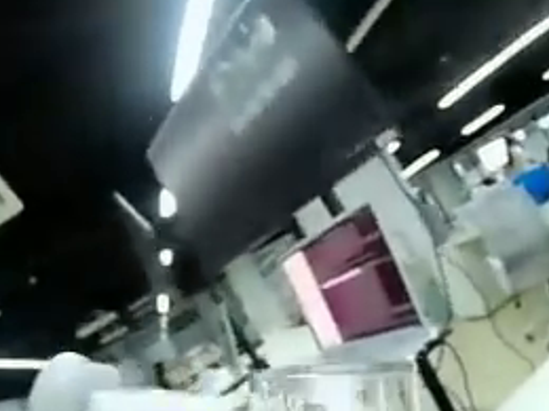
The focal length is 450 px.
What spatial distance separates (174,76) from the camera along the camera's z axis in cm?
271.0

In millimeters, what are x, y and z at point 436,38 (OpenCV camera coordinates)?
(1451, -1681, 3926)

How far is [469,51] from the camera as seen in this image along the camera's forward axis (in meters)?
4.33

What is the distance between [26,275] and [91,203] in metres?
1.10

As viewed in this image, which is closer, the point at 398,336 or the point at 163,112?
the point at 398,336

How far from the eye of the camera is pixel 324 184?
693 mm

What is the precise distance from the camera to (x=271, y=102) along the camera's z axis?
2.359 feet

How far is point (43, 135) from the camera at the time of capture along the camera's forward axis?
8.534 ft

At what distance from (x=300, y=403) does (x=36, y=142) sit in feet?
9.83

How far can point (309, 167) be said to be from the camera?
2.310 feet

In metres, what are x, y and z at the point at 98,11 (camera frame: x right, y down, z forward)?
(-0.911, -1.025, 2.011)

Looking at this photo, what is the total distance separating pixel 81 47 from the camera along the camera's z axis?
216.6 cm

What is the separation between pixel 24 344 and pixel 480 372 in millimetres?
4679

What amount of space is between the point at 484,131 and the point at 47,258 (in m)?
4.97

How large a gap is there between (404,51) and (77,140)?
9.690ft

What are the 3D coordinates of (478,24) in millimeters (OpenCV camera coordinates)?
(1862, -1896, 3839)

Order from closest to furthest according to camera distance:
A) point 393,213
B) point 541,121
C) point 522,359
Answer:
1. point 393,213
2. point 522,359
3. point 541,121

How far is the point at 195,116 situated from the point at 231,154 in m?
0.13

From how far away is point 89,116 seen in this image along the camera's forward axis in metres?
2.70

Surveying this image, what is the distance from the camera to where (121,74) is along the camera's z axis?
8.270ft

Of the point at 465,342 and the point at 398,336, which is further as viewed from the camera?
the point at 465,342

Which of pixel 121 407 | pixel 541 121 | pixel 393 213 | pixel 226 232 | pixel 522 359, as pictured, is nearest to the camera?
pixel 121 407

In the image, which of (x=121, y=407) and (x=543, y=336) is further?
(x=543, y=336)
